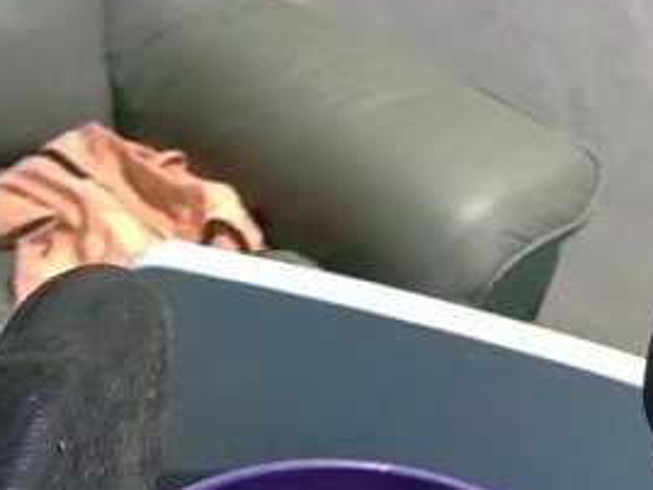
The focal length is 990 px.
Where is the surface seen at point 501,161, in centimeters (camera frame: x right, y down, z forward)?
(15.5, -7.5, 86.3)

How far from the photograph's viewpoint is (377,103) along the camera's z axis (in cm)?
91.4

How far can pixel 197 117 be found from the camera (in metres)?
0.98

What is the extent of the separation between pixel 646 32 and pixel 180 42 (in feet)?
1.80

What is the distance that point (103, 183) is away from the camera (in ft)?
3.00

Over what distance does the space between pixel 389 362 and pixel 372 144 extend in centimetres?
41.4

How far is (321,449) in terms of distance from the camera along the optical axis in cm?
51.9

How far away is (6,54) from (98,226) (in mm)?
236

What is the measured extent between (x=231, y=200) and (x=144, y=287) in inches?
31.12

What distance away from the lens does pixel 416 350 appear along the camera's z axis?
49.1 cm

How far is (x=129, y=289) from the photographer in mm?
96

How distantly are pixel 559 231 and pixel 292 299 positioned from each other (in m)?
0.42

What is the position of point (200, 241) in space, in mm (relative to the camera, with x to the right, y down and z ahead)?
(-109, -4, 863)

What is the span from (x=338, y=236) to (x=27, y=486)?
80.7 cm

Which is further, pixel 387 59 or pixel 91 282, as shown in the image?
pixel 387 59

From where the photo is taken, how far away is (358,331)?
19.38 inches

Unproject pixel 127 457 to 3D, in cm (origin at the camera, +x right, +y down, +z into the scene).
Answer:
(-1.7, 1.8, 8.3)

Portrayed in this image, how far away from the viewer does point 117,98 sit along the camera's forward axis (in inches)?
42.01

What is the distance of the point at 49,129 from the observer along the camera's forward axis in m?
1.01
